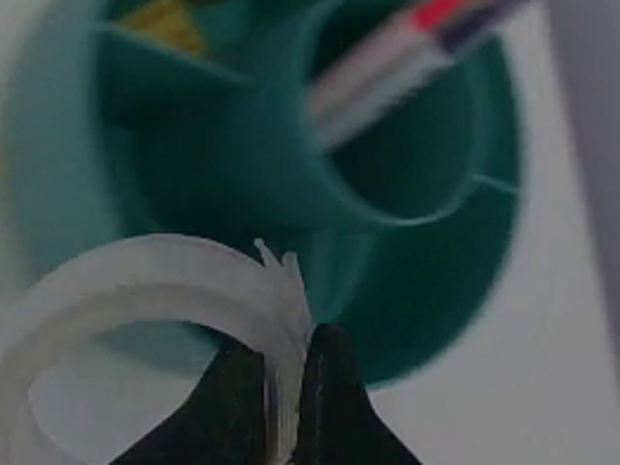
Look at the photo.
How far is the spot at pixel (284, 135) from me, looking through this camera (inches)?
8.9 in
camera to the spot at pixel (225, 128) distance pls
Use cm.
24.6 cm
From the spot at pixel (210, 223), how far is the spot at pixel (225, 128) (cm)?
3.6 cm
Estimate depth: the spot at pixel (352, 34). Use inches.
9.8 in
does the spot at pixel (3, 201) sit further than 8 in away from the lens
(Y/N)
Y
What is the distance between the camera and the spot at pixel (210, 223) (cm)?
27.1 cm
